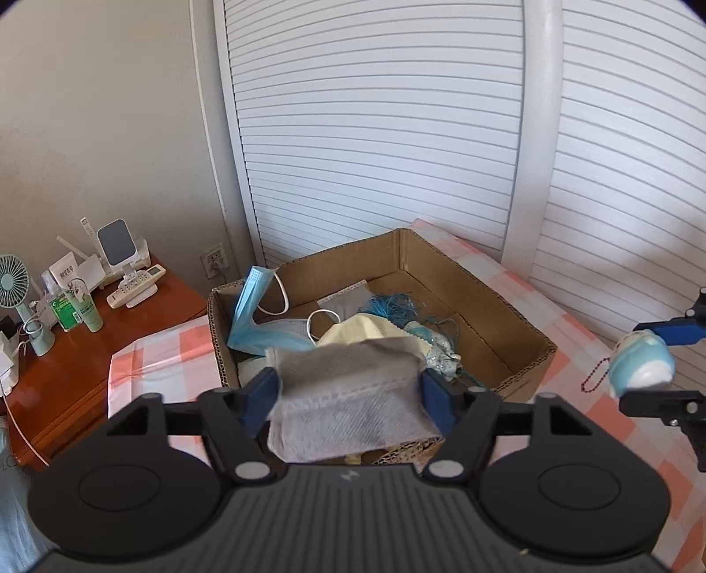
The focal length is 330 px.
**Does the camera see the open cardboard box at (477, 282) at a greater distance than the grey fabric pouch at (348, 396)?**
Yep.

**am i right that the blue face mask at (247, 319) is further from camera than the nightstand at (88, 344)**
Nope.

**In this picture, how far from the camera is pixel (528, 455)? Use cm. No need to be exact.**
Its depth is about 6 centimeters.

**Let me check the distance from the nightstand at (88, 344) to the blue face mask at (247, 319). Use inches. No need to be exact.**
About 15 inches.

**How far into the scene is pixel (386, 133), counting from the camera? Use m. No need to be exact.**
The camera is 0.52 meters from pixel (386, 133).

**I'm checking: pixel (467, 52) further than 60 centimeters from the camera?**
Nope.

